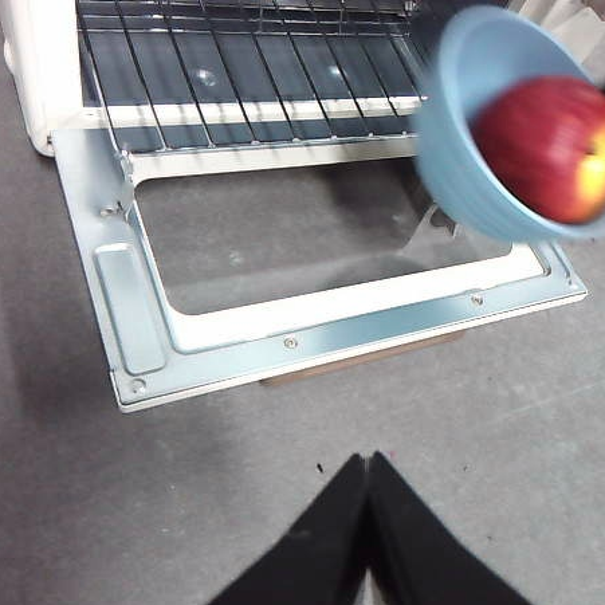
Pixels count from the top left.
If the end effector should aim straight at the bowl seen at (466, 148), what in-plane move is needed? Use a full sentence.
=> To line the gripper up with the bowl seen at (466, 148), it should move 0.041 m right and 0.049 m up.
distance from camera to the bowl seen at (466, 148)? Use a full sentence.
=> The z-distance from the camera to the bowl seen at (466, 148) is 0.265 m.
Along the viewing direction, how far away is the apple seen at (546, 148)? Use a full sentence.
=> The picture puts the apple seen at (546, 148) at a depth of 0.281 m.
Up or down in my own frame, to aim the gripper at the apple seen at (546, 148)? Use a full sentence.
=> In the tool frame, the vertical direction toward the apple seen at (546, 148) is up.
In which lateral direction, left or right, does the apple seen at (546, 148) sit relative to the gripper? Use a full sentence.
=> To grasp the apple seen at (546, 148), the jaws have to slide right.
